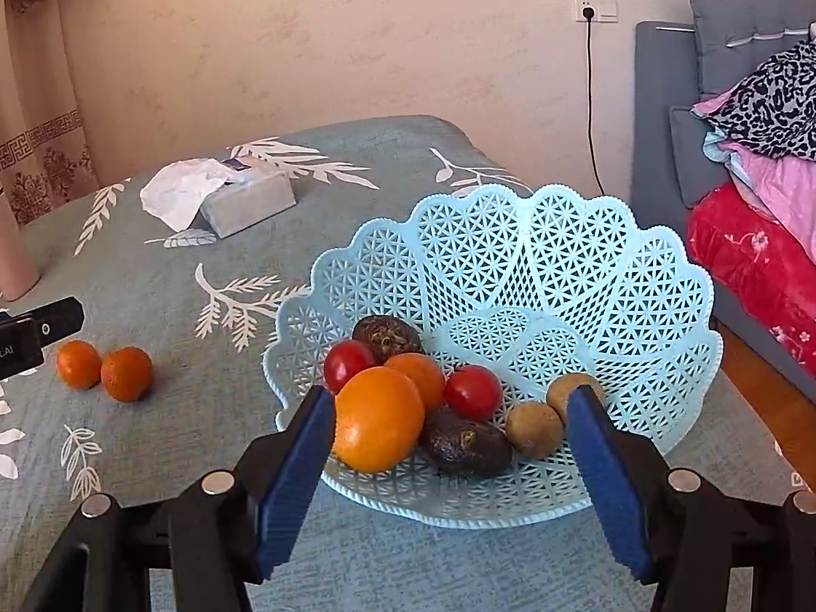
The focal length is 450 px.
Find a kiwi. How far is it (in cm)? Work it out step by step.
Location: (534, 429)
Endpoints: (514, 448), (553, 409)
Apparent size = sqrt((553 - 514)**2 + (448 - 409)**2) = 55 px
True size ~ 2.4 cm
Depth = focal length * true size / apparent size = 450 * 2.4 / 55 = 19.6 cm
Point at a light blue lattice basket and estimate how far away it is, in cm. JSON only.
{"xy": [543, 285], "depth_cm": 27.5}
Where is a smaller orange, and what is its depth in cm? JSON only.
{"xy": [126, 370], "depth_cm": 22.6}
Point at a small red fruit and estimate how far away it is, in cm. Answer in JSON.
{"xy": [349, 357], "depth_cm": 21.1}
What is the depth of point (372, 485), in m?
0.15
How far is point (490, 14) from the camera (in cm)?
111.2
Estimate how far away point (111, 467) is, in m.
0.19
